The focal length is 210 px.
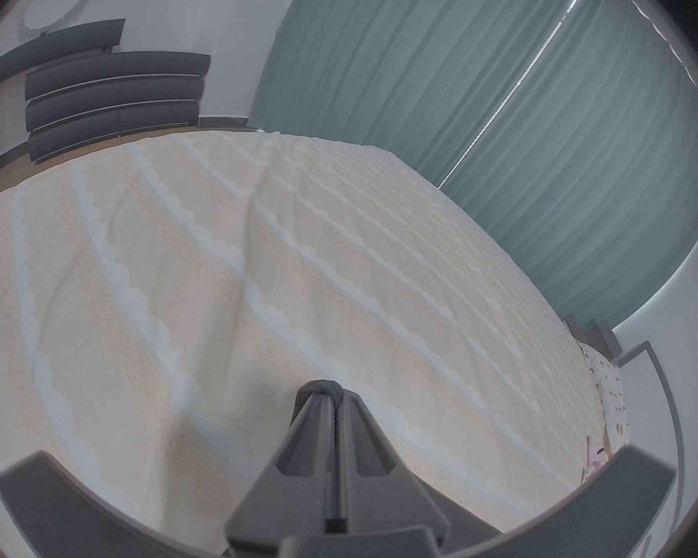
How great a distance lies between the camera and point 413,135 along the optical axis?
1113 millimetres

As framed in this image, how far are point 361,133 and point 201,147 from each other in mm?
1305

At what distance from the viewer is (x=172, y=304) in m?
0.106

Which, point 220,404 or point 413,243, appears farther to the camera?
point 413,243

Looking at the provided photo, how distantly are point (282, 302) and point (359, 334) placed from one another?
2.57 inches

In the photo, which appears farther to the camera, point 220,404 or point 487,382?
point 487,382

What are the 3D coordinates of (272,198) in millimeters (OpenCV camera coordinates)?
(-87, -93, 226)

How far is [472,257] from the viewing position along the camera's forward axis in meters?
0.473

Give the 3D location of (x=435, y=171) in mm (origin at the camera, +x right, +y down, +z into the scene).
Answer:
(527, -650, 1165)

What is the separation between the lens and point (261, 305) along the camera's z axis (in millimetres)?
141

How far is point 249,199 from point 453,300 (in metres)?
0.290

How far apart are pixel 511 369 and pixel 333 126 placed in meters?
1.616

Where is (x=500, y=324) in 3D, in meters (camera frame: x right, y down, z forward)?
(0.267, 0.077, 0.324)

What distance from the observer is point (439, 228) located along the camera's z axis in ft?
1.556

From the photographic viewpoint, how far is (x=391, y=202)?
41.7 cm

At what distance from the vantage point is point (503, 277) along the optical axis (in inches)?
21.28

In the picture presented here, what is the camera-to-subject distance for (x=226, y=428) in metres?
0.084

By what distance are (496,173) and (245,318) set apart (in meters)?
1.415

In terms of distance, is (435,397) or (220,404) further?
(435,397)

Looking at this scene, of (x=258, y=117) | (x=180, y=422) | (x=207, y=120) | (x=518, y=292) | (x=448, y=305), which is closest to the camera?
(x=180, y=422)

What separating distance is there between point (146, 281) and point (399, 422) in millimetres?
201

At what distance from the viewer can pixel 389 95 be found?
3.414 ft

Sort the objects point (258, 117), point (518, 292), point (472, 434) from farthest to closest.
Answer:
point (258, 117)
point (518, 292)
point (472, 434)
